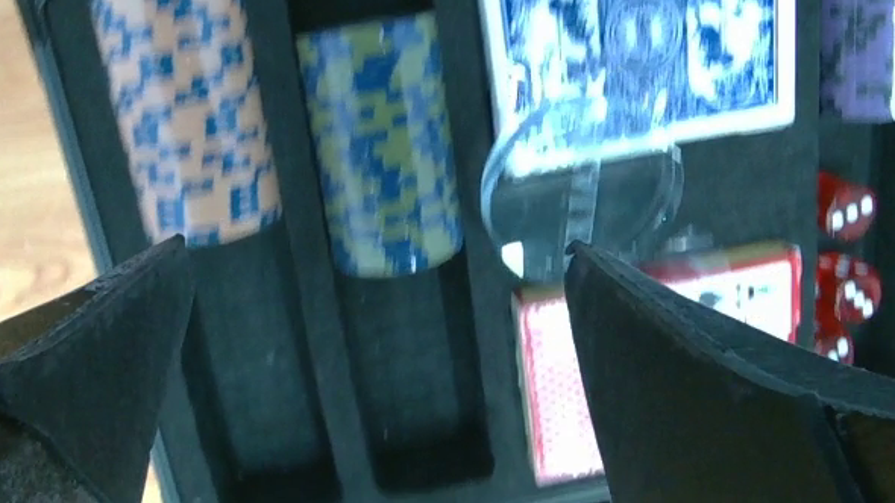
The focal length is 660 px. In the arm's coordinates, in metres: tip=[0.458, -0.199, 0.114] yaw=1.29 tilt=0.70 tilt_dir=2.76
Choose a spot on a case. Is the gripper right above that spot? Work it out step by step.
Case: pixel (343, 423)
Where the gripper would land: (369, 218)
Gap right in the picture ≈ -0.006 m
Gap up in the picture ≈ -0.074 m
Picture right, in the arm's axes = (cos(yaw), sin(yaw)) = (cos(1.29), sin(1.29)) = (0.277, 0.961)
Picture up, in the arm's axes = (-sin(yaw), cos(yaw)) = (-0.961, 0.277)
Move = gap right × picture right + gap up × picture up = -0.006 × (0.277, 0.961) + (-0.074) × (-0.961, 0.277) = (0.069, -0.026) m
Goal = tip + move = (0.458, -0.199) + (0.069, -0.026) = (0.527, -0.225) m
Length of the move = √(0.069² + (-0.026)²) = 0.074 m
Lined up (within 0.02 m)? 0.074 ≥ 0.02, so no
